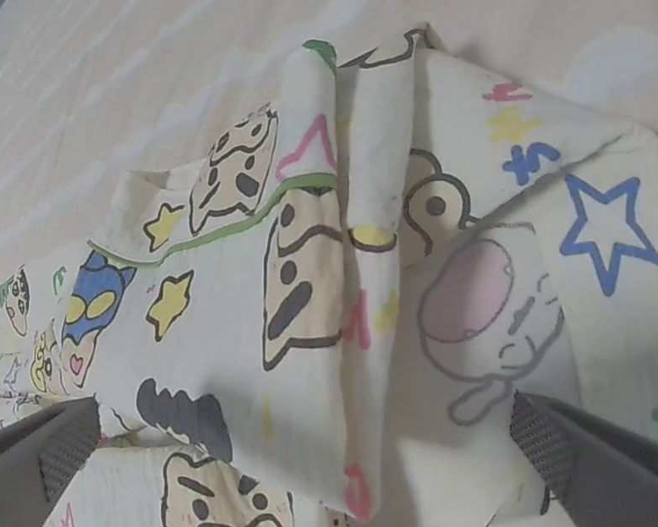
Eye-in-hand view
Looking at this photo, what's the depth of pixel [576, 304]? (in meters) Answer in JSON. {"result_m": 0.091}
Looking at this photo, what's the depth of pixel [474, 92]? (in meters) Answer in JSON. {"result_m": 0.098}
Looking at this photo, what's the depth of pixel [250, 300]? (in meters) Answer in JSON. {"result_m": 0.109}
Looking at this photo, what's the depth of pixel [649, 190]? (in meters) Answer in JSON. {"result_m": 0.081}
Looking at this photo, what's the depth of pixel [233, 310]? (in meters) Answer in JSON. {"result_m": 0.112}
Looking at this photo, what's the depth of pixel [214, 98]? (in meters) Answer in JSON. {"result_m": 0.187}
